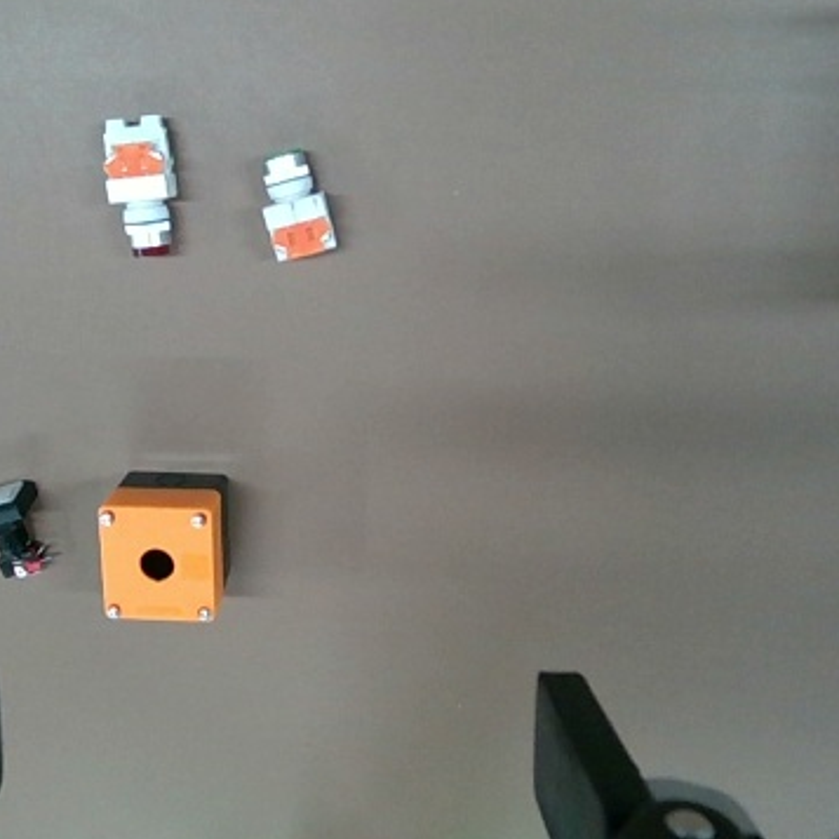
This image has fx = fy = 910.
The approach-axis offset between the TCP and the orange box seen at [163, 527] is 39.6 centimetres.
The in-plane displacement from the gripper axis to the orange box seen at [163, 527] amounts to 9.0 centimetres left and 6.5 centimetres down.
